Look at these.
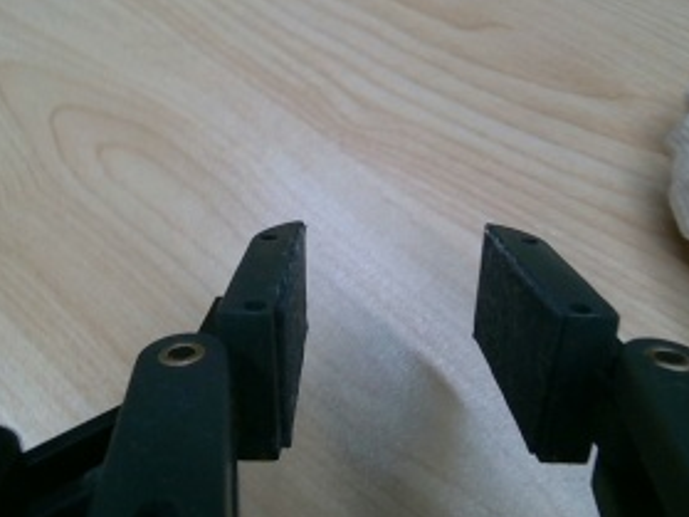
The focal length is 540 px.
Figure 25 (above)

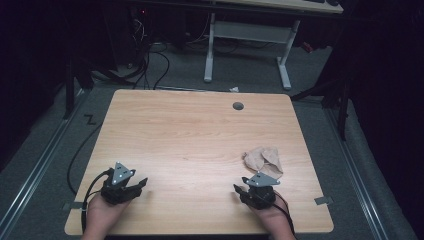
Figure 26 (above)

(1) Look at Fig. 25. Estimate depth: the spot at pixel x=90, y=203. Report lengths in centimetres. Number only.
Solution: 13.9
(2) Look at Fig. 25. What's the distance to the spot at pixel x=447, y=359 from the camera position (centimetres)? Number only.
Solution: 12.1
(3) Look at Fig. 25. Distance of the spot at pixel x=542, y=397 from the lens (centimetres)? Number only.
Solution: 7.5
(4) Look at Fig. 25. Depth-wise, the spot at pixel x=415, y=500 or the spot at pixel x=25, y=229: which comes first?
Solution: spot at pixel x=415, y=500
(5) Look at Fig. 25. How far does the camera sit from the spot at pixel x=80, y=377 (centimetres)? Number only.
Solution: 11.5
